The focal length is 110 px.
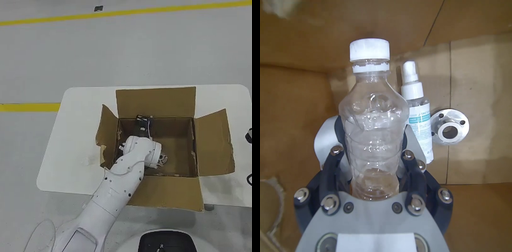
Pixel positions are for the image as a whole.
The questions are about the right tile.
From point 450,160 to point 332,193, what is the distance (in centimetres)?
19.0

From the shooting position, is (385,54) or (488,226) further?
(488,226)

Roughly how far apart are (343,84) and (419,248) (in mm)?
197

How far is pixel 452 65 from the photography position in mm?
150

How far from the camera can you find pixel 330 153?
0.09m

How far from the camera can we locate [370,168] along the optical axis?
3.83 inches

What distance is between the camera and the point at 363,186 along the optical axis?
0.10m

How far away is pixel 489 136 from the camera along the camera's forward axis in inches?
6.75

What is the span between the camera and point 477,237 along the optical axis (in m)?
0.12

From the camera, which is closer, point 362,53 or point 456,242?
point 362,53

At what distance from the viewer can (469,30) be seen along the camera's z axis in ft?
0.40

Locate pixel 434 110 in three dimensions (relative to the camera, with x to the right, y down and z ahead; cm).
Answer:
(7.0, -2.3, 17.0)

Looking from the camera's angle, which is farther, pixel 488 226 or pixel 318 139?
pixel 488 226

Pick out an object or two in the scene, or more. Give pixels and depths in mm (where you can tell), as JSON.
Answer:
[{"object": "spray bottle", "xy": [419, 119], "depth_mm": 144}, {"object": "clear bottle", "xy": [371, 112]}, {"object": "metal flange", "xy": [449, 129], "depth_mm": 166}]

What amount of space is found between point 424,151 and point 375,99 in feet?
0.35

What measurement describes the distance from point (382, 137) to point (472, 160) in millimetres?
174

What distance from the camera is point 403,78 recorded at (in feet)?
0.47

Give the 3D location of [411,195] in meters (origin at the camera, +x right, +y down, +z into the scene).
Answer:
(0.014, 0.038, 0.062)
